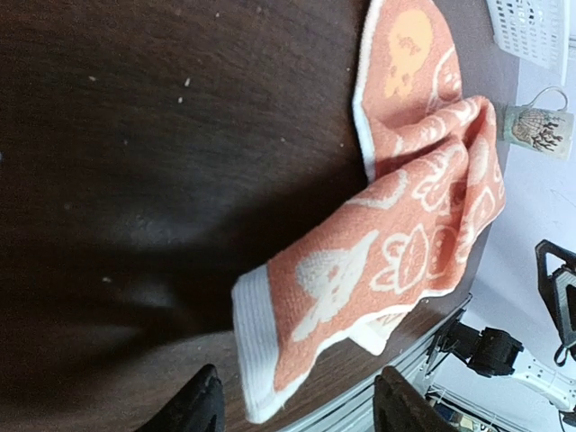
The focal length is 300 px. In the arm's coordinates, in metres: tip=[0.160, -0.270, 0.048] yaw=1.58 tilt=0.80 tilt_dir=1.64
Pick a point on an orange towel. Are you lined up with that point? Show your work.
Orange towel: at (392, 247)
Going straight down, the gripper lands at: (282, 368)
Gap right in the picture: about 0.097 m
Gap up in the picture: about 0.010 m
Picture right, in the arm's axes = (cos(yaw), sin(yaw)) = (cos(1.58), sin(1.58)) = (-0.009, 1.000)
Picture up, in the arm's axes = (-sin(yaw), cos(yaw)) = (-1.000, -0.009)
Move = gap right * picture right + gap up * picture up = 0.097 * (-0.009, 1.000) + 0.010 * (-1.000, -0.009) = (-0.011, 0.097) m
Target = tip + move = (0.160, -0.270) + (-0.011, 0.097) = (0.149, -0.173) m
Distance to move = sqrt((-0.011)^2 + 0.097^2) = 0.098 m
Lined up (within 0.02 m)? 0.098 >= 0.02, so no
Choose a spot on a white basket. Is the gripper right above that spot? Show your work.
White basket: at (525, 40)
Going straight down, the gripper lands at: (282, 368)
Gap right in the picture: about 0.392 m
Gap up in the picture: about 0.206 m
Picture right, in the arm's axes = (cos(yaw), sin(yaw)) = (cos(1.58), sin(1.58)) = (-0.009, 1.000)
Picture up, in the arm's axes = (-sin(yaw), cos(yaw)) = (-1.000, -0.009)
Move = gap right * picture right + gap up * picture up = 0.392 * (-0.009, 1.000) + 0.206 * (-1.000, -0.009) = (-0.210, 0.390) m
Target = tip + move = (0.160, -0.270) + (-0.210, 0.390) = (-0.050, 0.120) m
Distance to move = sqrt((-0.210)^2 + 0.390^2) = 0.443 m
Lined up (within 0.02 m)? 0.443 >= 0.02, so no
